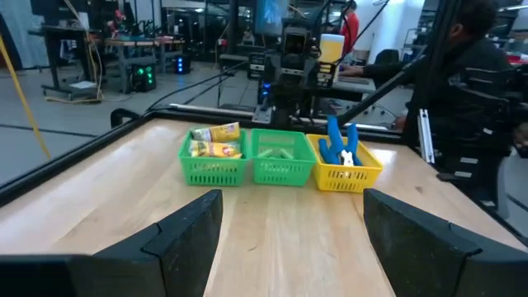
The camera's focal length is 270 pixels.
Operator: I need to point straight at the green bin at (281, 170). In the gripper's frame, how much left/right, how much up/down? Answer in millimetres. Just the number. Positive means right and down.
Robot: 15, 131
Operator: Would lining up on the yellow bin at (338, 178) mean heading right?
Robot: Yes
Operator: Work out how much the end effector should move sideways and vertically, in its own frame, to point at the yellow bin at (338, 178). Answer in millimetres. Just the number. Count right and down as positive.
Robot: 112, 144
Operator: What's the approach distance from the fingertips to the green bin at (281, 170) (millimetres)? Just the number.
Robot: 323
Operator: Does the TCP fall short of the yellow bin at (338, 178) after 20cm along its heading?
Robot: Yes
